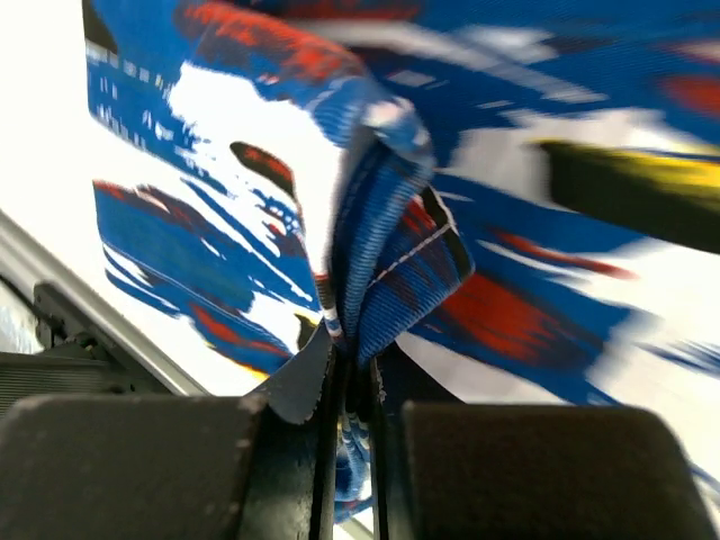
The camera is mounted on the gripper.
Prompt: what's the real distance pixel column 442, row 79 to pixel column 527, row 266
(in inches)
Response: Best guess: 2.8 inches.

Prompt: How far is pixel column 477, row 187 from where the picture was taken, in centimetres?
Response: 15.5 centimetres, roughly.

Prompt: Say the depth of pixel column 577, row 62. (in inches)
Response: Estimated at 4.9 inches.

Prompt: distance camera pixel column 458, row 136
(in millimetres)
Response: Around 151 millimetres.

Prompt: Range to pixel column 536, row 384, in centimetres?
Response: That's 16.3 centimetres.

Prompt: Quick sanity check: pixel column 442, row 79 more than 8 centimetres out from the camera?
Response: Yes

